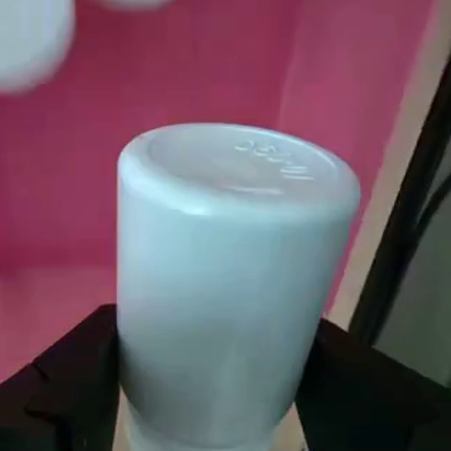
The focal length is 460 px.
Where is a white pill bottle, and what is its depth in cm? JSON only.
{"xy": [229, 263], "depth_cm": 7.0}
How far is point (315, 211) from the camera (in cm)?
6.9
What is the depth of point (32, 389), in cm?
6.8
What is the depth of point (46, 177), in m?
0.214
